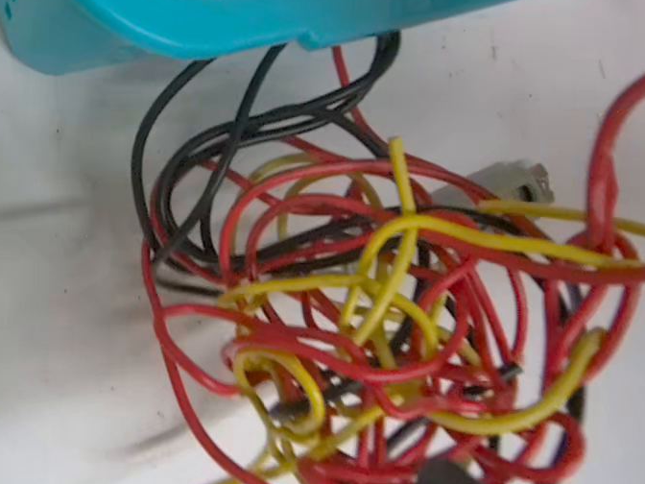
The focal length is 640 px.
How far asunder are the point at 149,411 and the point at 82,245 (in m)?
0.057

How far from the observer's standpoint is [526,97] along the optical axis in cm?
43.5

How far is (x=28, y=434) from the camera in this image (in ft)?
0.627

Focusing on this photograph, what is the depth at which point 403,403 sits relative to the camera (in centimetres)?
18.4

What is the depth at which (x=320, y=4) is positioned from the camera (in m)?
0.160

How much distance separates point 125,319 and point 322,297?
67 mm

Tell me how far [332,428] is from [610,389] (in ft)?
0.844

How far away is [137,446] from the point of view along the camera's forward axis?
0.217 m

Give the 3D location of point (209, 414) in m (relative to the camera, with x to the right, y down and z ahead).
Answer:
(-0.041, 0.057, 0.239)

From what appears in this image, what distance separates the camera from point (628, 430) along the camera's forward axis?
41.4 centimetres

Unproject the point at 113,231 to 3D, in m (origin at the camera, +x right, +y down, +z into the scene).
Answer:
(-0.074, -0.002, 0.223)

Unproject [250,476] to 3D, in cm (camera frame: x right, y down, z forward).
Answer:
(-2.5, 6.7, 21.4)

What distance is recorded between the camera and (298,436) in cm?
19.2

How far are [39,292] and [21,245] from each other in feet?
0.052

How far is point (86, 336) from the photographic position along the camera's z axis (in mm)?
210

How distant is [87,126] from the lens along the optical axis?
22.3 cm
